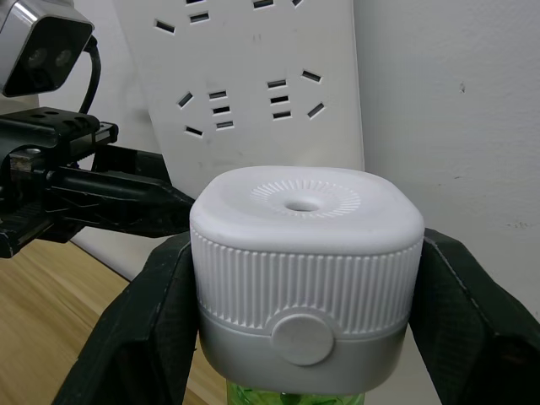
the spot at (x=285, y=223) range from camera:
6.9 cm.
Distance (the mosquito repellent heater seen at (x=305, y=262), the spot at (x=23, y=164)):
12.9 cm.
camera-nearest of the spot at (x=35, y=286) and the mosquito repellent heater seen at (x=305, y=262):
The mosquito repellent heater seen at (x=305, y=262).
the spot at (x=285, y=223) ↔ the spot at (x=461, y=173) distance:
11.7 cm.
